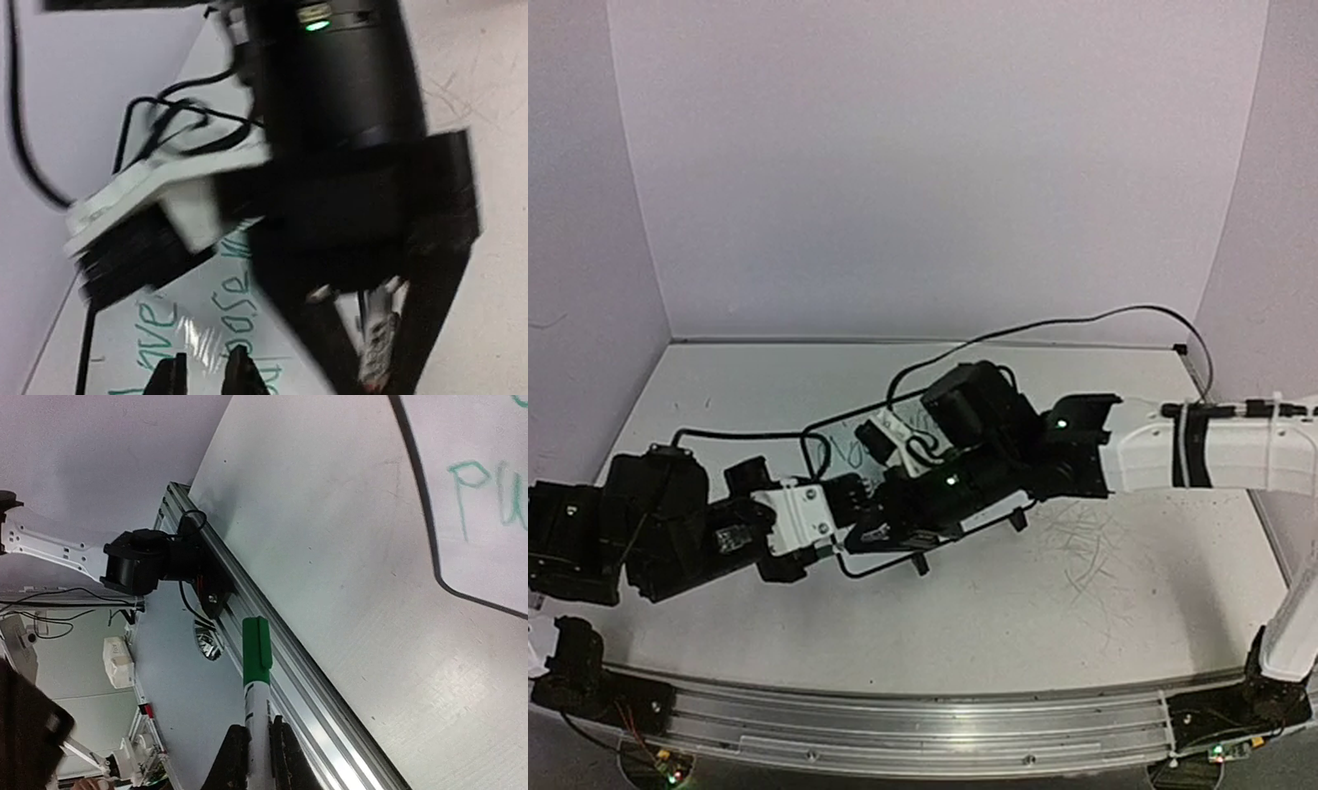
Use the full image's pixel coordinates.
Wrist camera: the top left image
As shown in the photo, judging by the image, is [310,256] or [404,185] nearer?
[404,185]

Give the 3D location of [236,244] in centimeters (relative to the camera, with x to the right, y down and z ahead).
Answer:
(-2.1, 3.6, 34.4)

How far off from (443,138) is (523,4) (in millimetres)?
447

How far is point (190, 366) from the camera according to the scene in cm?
27.8

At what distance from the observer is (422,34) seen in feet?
1.599

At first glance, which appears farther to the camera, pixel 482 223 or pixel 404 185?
pixel 482 223

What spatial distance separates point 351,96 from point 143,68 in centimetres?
77.6

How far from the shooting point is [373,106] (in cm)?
11.6

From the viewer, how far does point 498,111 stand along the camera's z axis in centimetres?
38.4

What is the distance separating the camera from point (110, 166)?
2.541 feet

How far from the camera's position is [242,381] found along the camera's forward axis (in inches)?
3.39

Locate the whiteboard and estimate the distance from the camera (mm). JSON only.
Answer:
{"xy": [184, 328], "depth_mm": 291}

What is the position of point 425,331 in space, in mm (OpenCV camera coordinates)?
(49, 41, 128)

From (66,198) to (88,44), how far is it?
0.280 metres

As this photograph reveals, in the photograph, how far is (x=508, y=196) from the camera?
34.4 centimetres

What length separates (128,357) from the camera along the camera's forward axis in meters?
0.264

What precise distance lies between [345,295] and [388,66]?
0.212 feet

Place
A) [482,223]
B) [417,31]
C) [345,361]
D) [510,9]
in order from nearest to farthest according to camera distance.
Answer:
[345,361], [482,223], [510,9], [417,31]
